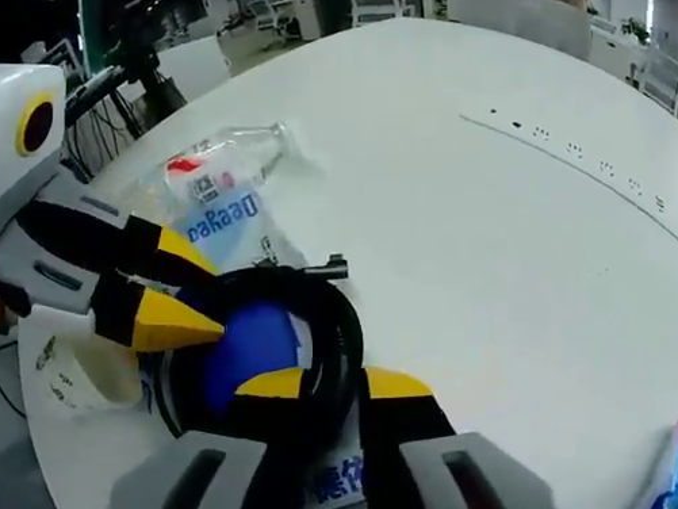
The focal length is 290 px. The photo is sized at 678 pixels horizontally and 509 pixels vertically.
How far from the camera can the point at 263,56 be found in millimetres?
3208

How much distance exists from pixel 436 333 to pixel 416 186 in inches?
4.45

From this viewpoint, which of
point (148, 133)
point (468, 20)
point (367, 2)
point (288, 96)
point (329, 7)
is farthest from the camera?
point (329, 7)

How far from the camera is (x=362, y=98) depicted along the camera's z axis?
0.306 m

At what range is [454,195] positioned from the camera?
19.4 cm

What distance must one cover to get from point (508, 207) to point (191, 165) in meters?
0.232

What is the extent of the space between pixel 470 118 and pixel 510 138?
1.97 inches

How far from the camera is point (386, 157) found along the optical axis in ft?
0.754

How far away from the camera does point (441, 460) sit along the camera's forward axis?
52mm

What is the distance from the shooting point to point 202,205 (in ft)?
0.621

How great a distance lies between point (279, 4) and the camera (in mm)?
3052

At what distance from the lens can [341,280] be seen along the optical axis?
6.66 inches

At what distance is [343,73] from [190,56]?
5.620 feet

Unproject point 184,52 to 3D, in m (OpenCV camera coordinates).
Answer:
(-1.006, -1.321, 1.315)

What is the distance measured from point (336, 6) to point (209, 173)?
11.744 feet

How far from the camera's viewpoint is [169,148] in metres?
0.328

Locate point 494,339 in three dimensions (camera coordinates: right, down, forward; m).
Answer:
(0.084, 0.046, 0.133)

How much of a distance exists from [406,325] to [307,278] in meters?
0.059

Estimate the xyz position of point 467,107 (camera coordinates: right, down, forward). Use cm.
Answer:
(14.6, -16.2, 26.5)

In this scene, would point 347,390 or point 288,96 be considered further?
point 288,96

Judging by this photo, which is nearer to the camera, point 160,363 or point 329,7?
point 160,363

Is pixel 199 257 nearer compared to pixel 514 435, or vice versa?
pixel 514 435

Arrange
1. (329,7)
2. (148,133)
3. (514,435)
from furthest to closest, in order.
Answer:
(329,7), (148,133), (514,435)
